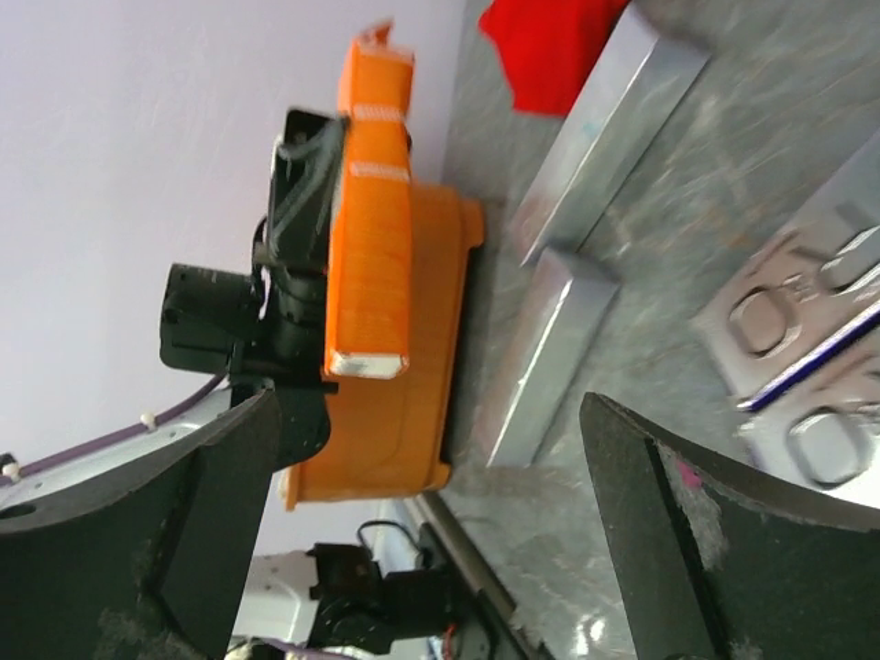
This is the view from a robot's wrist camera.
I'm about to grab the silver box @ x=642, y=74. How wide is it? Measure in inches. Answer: 2.0 in wide.
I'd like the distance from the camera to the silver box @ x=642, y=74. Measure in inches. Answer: That's 11.4 in.
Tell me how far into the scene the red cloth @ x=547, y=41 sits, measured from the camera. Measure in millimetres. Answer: The depth is 406 mm.
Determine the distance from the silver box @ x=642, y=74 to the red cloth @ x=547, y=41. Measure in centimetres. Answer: roughly 14.5 cm
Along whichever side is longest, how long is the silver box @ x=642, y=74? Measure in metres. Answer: Approximately 0.163 m.
